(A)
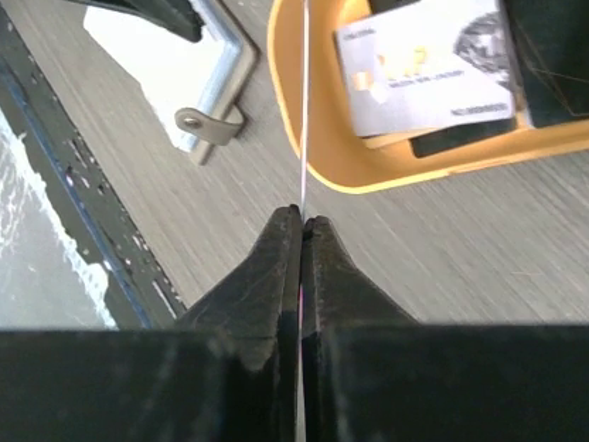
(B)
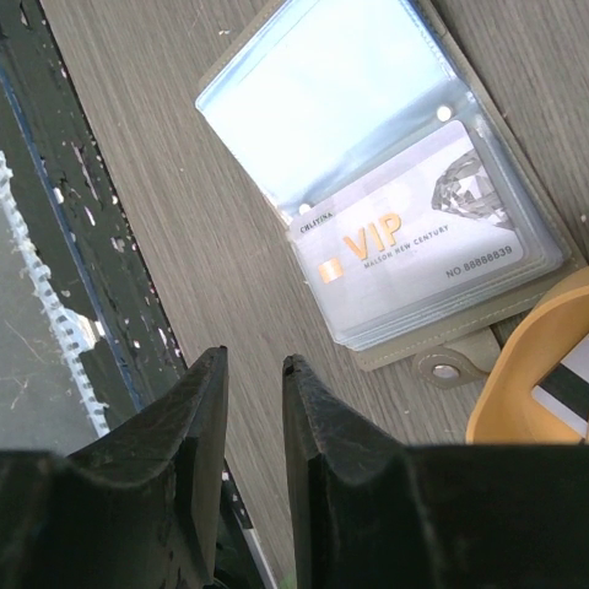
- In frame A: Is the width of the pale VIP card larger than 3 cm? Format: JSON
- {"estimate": true}
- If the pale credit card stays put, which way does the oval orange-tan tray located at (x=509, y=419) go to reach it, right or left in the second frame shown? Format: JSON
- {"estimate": "left"}
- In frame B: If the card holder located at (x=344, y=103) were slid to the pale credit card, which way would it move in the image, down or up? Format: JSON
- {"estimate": "down"}
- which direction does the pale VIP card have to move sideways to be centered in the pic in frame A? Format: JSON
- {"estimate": "left"}
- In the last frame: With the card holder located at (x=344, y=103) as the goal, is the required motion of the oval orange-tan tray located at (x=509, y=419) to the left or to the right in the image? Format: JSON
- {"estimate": "left"}
